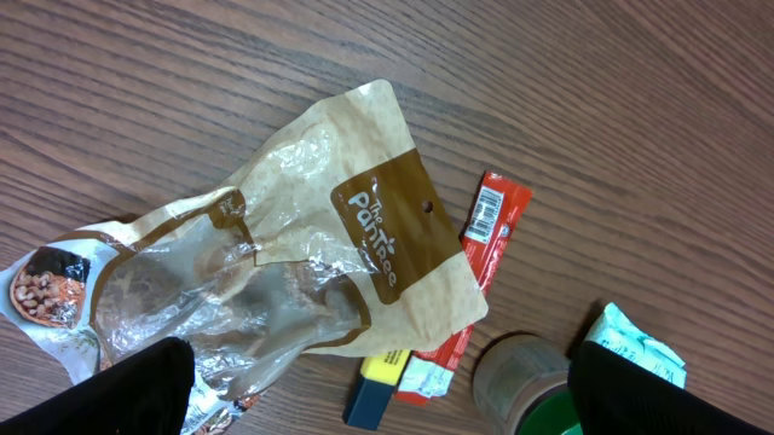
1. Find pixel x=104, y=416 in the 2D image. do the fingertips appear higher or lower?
Higher.
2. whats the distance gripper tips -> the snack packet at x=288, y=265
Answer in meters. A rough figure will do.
0.12 meters.
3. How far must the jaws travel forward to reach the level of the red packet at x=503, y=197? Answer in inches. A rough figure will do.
6 inches.
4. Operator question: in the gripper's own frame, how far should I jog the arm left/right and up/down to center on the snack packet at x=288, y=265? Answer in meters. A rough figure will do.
Left 0.05 meters, down 0.04 meters.
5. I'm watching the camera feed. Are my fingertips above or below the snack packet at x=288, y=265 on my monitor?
Below.
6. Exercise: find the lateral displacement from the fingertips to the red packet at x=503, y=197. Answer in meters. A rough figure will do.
Right 0.07 meters.
